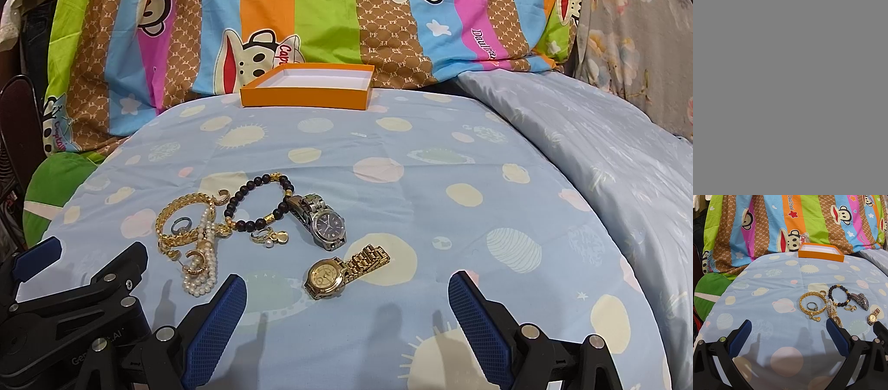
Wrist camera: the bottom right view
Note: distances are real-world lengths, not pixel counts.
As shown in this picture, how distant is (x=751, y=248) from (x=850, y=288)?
1.989 feet

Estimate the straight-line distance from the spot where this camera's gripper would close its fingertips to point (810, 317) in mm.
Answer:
49

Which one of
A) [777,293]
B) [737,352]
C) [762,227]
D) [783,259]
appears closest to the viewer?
[737,352]

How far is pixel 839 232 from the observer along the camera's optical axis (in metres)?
0.462

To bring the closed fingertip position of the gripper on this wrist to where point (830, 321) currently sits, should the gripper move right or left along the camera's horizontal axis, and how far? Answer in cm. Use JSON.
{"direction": "right", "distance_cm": 5.2}

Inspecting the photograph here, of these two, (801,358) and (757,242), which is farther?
(757,242)

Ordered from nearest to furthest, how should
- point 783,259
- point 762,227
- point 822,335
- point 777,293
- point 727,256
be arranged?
point 822,335
point 777,293
point 783,259
point 727,256
point 762,227

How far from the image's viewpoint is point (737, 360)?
9.9 centimetres

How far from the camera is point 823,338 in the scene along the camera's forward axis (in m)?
0.127

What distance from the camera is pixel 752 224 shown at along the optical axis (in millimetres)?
504

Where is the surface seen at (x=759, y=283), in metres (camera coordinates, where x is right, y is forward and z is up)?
(-0.089, 0.253, 0.025)

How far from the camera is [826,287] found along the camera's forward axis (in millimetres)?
218

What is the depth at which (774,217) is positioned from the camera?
42.9 centimetres

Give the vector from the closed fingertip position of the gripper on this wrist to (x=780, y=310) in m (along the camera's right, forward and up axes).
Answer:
(-0.017, 0.047, -0.001)

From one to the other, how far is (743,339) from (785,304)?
0.117 m

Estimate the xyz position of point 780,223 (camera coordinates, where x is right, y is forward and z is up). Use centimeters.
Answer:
(-5.7, 44.8, 42.1)

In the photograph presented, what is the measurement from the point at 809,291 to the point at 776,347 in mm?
143

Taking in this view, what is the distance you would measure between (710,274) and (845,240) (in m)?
0.854

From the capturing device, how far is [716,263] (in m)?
0.398

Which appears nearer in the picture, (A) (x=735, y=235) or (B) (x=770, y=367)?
(B) (x=770, y=367)

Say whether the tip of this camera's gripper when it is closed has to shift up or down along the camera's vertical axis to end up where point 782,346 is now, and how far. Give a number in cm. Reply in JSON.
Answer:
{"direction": "down", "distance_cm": 4.7}

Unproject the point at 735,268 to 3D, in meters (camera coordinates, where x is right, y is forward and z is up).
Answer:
(-0.359, 0.506, 0.159)

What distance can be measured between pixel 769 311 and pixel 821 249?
0.465 metres

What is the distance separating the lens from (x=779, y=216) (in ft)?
1.428

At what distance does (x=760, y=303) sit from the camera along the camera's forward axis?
0.197 meters

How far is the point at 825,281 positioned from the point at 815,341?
163 mm

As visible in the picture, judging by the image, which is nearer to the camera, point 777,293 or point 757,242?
point 777,293
